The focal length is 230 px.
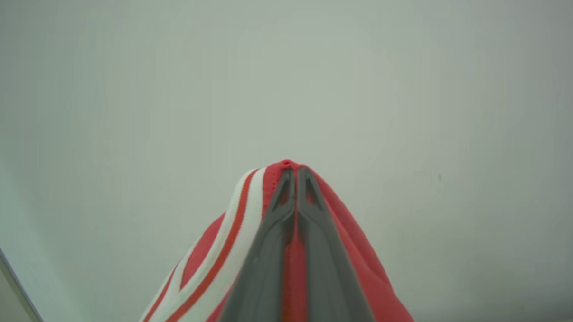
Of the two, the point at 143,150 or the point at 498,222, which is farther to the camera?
the point at 143,150

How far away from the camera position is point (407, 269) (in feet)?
1.470

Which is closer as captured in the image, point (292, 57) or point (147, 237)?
point (292, 57)

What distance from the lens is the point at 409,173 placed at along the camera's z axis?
1.385ft

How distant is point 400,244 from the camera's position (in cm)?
44.3

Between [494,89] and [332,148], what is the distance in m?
0.299

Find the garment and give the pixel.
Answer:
[362, 272]

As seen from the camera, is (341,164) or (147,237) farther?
(147,237)

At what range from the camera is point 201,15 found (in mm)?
454

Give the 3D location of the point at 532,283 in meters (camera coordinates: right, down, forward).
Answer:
(0.503, 0.251, 0.413)

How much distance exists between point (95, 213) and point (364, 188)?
2.040 ft

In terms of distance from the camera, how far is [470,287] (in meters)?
0.434

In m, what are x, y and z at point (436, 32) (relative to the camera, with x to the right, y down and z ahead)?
(0.262, -0.224, 0.388)

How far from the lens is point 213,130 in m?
0.472

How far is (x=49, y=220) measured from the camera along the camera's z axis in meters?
0.563

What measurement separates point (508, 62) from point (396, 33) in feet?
0.654

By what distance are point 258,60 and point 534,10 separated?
1.602 ft

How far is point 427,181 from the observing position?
0.419 m
